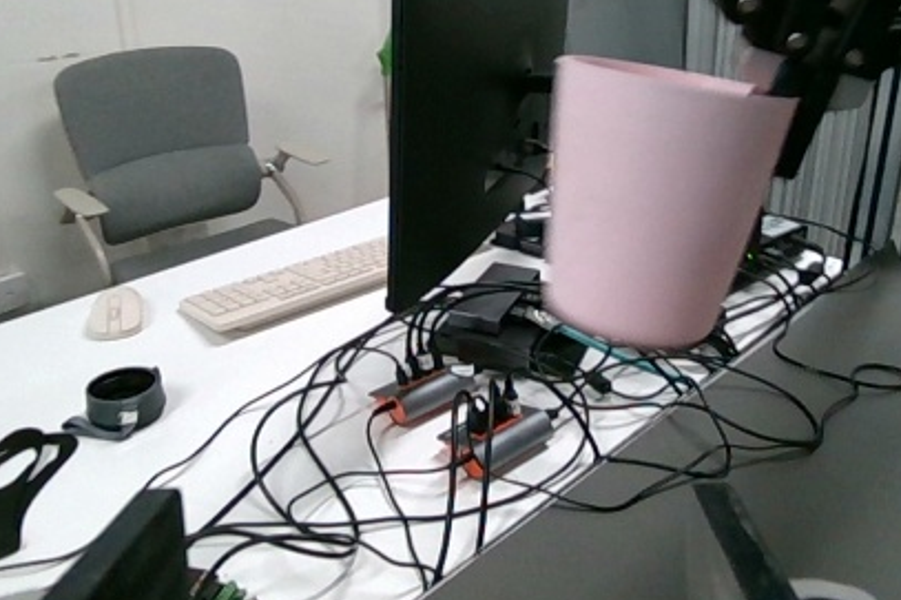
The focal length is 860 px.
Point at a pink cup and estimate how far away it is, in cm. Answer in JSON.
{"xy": [667, 151], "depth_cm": 24.3}
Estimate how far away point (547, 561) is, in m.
0.687
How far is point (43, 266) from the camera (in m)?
2.122
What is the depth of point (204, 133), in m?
2.161
